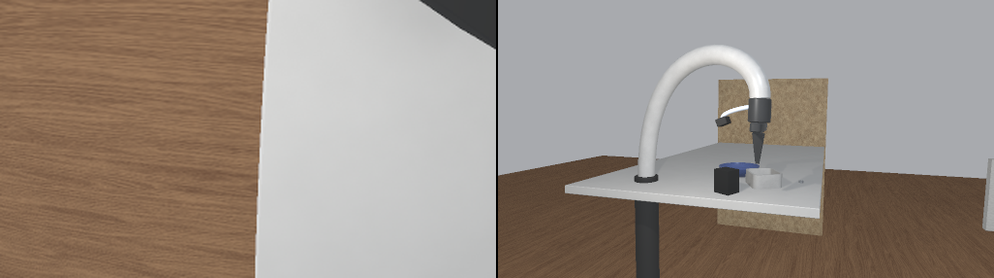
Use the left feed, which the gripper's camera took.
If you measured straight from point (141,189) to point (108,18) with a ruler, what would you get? 43.1 cm.
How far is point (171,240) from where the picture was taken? 120.2 cm.
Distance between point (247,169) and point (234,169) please 3.1 cm.
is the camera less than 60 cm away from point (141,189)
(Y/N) N.
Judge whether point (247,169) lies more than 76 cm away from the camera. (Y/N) Y.
